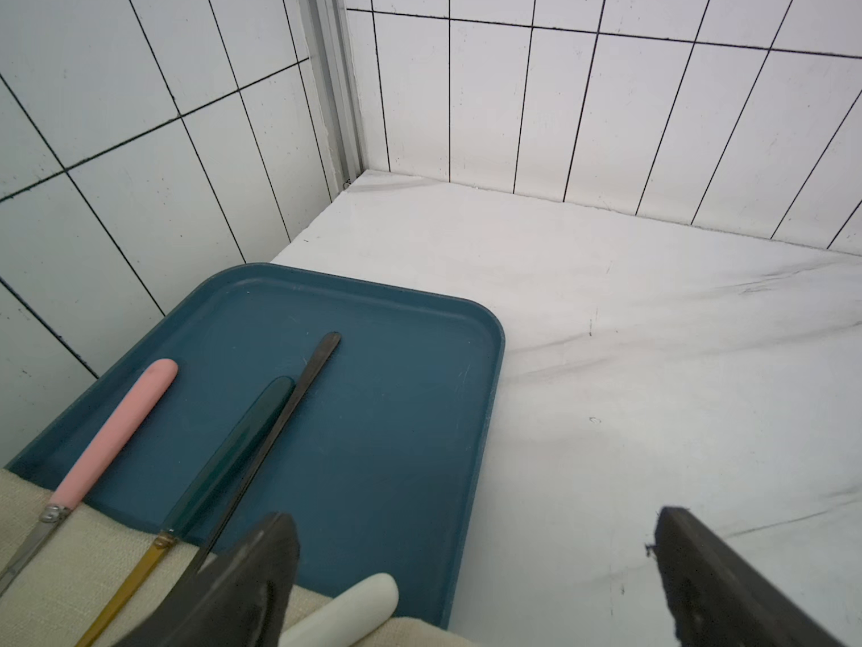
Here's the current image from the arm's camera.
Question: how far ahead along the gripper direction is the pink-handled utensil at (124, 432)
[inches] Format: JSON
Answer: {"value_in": 3.7}

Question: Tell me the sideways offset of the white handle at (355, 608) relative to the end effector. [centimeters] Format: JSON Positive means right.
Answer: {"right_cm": -4.4}

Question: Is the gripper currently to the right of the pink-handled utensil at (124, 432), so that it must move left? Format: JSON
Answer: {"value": true}

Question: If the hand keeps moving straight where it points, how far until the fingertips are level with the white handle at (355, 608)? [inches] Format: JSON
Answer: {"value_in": 1.1}

